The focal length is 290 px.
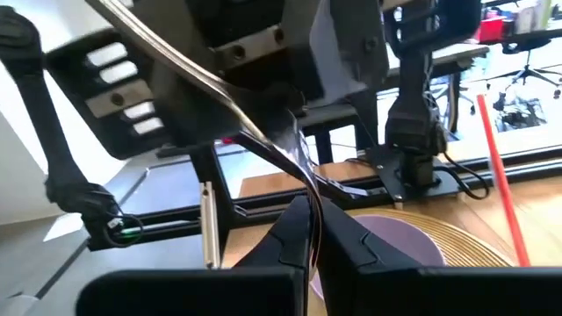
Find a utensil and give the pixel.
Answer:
[303, 179]

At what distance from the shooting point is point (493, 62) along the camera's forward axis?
290.8 cm

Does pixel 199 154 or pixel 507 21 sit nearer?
pixel 199 154

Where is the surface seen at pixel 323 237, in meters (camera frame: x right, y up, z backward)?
(0.011, -0.023, -0.081)

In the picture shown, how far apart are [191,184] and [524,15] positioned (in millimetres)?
2650

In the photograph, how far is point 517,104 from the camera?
92.39 inches

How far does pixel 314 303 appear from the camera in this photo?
1.174 ft

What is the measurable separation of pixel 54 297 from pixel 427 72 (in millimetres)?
2127

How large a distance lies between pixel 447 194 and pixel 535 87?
10.570 ft

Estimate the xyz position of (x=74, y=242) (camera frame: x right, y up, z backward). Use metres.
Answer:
(-1.549, -0.614, -2.043)

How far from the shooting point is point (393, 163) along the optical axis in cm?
57.6

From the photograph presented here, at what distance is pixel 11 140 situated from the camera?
2160 mm

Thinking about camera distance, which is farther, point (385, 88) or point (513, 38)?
point (513, 38)

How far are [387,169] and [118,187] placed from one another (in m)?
2.89

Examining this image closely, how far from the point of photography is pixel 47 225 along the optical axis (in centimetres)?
236.2

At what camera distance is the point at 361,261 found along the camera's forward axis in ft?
0.20

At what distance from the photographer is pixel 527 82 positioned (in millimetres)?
2843

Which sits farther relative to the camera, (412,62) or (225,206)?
(225,206)
